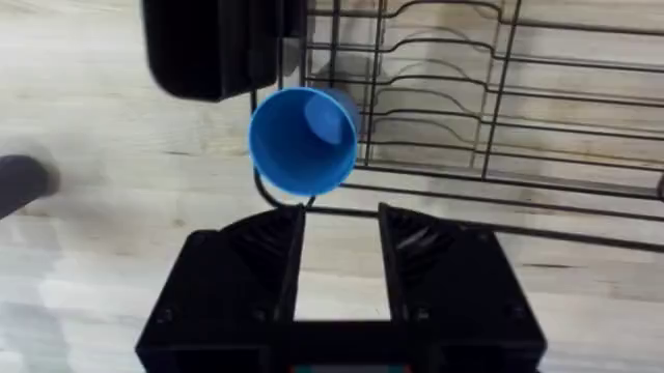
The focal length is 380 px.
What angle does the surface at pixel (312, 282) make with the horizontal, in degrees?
0
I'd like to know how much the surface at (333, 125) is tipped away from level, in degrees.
4
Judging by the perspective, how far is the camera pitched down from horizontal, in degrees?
67
